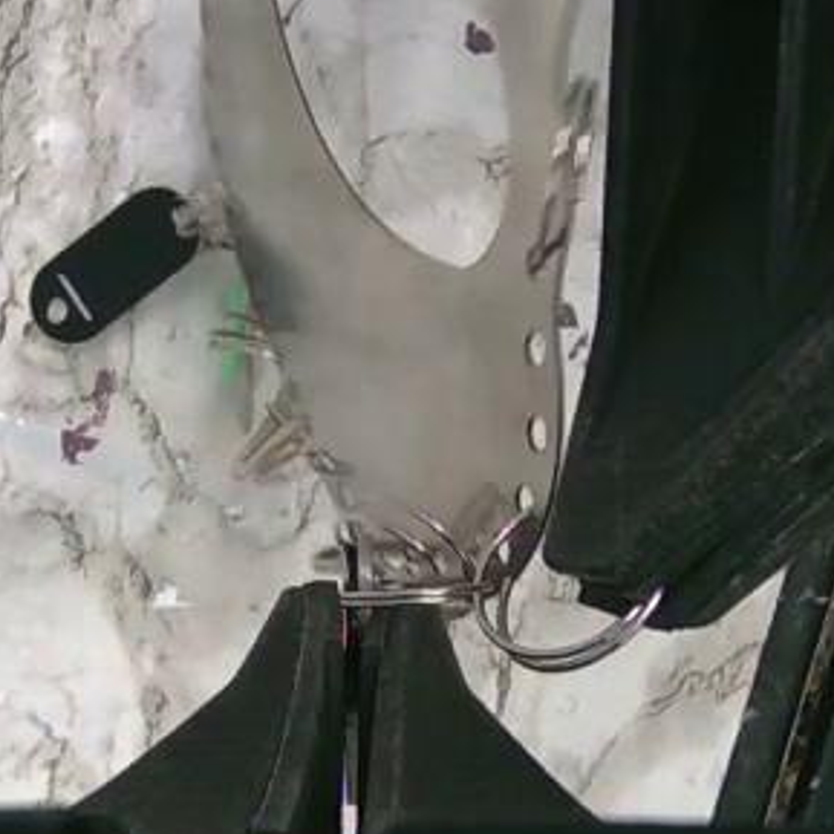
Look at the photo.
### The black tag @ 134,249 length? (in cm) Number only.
4.2

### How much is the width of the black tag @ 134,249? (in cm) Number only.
2.0

